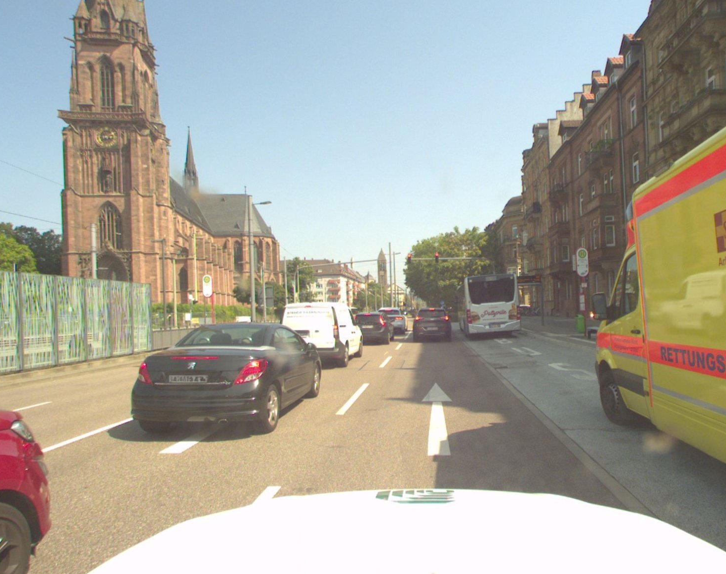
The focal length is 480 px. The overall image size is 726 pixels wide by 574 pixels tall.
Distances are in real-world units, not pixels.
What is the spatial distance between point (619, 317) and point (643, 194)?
5.43ft

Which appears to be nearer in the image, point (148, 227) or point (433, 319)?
point (433, 319)

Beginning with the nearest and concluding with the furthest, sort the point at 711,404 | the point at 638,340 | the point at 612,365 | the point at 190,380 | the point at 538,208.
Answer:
1. the point at 711,404
2. the point at 638,340
3. the point at 612,365
4. the point at 190,380
5. the point at 538,208

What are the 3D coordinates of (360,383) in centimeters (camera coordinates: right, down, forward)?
(0, 206, 1030)

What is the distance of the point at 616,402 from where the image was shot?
18.7 feet

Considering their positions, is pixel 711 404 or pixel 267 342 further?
pixel 267 342

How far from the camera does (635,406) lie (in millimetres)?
5010

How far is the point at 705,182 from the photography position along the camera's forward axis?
3262 mm

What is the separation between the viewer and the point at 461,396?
330 inches

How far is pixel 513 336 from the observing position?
22604 mm

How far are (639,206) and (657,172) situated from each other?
0.46 meters

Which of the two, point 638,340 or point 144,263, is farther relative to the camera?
point 144,263

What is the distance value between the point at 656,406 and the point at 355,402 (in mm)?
4868

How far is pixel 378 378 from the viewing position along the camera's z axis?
10.8 m

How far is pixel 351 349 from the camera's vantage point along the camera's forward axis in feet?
46.4

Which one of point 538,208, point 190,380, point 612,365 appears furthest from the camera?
point 538,208

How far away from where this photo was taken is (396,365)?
43.2ft

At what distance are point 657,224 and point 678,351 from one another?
43.5 inches

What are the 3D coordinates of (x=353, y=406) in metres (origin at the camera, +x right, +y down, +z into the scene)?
(-0.12, 1.86, 7.51)

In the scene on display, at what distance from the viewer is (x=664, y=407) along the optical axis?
404 centimetres

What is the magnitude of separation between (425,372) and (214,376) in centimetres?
657

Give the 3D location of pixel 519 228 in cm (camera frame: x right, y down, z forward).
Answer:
(2531, -899, 7497)

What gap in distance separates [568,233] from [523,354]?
31694 mm
